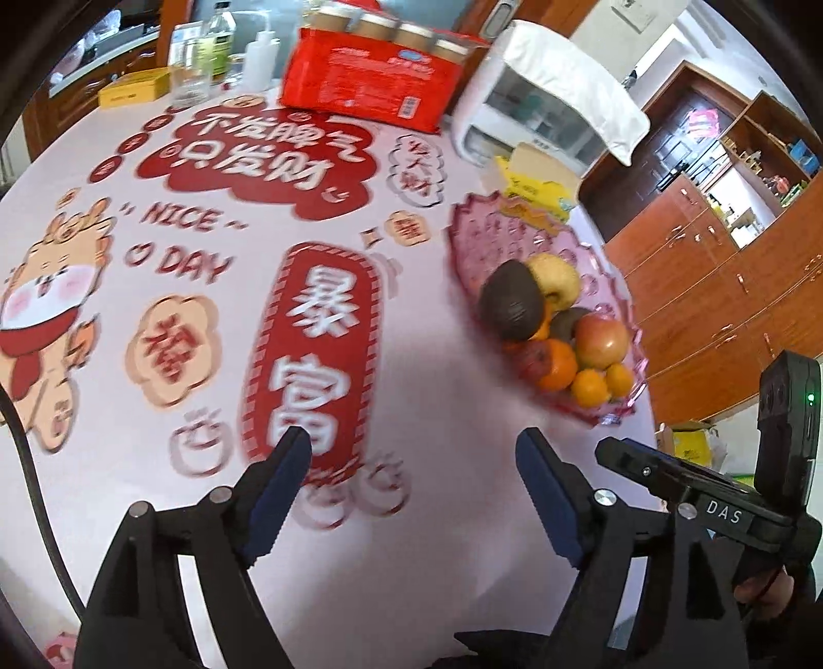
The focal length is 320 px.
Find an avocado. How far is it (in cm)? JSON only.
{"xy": [508, 306], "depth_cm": 22.9}
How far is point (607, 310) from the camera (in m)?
0.350
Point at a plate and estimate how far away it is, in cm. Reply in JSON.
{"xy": [473, 231], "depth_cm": 30.4}
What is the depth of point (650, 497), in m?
0.309
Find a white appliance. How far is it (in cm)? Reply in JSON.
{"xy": [540, 112], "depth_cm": 37.8}
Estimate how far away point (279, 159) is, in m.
0.320
